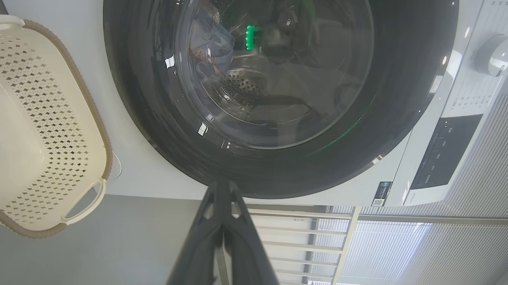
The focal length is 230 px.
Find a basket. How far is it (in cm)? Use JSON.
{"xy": [19, 145], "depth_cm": 41.5}
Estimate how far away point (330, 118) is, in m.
0.361
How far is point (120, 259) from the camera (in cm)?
66.9
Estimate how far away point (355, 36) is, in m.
0.307
